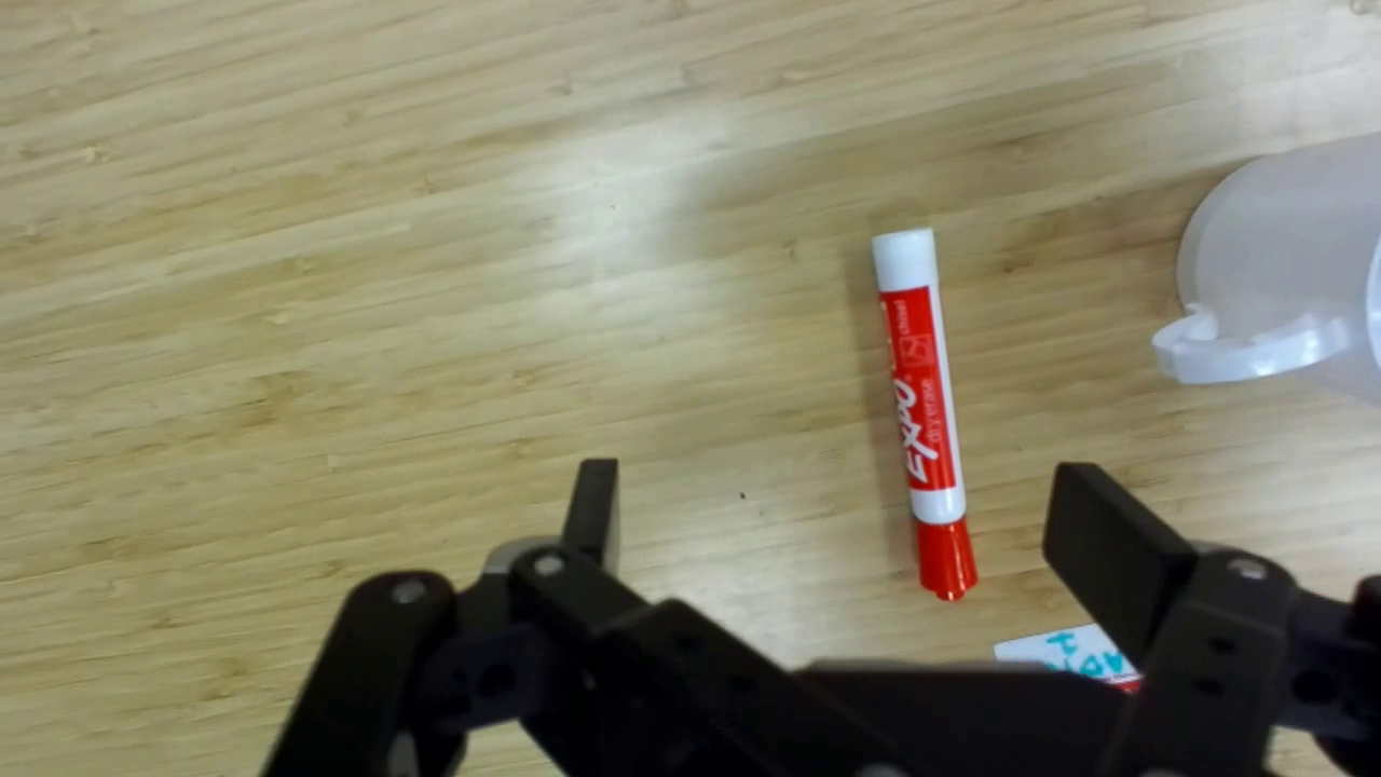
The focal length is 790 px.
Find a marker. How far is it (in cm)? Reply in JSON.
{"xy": [903, 249], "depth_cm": 23.0}
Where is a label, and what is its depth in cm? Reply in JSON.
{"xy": [908, 309], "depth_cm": 23.3}
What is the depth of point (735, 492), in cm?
26.6
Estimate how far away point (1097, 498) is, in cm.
14.1
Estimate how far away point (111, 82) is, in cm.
25.0
